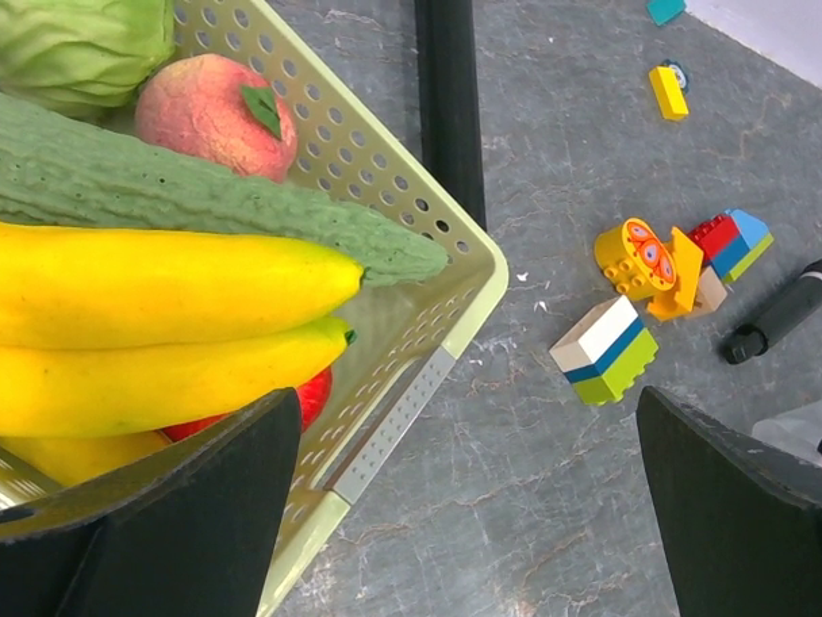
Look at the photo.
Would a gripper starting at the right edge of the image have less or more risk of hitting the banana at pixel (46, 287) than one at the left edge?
less
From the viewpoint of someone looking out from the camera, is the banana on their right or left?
left
